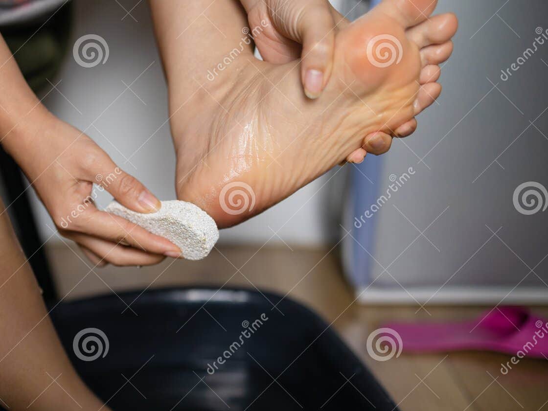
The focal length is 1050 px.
Under 60 inches from the camera, the black chair leg located at [25, 222]? Answer: yes
The black chair leg located at [25, 222] from the white pumice stone located at [176, 225], distance in inches? Answer: 13.8
So how far away from us is the white pumice stone located at [176, 225] in this picture in inches? Answer: 29.3
If I'm looking through this camera, how far away is the black plastic foot basin located at [215, 410] in inches? Answer: 37.0
Need the closer of the spot at pixel [398, 50] and the spot at pixel [544, 244] to the camera. Answer: spot at pixel [398, 50]
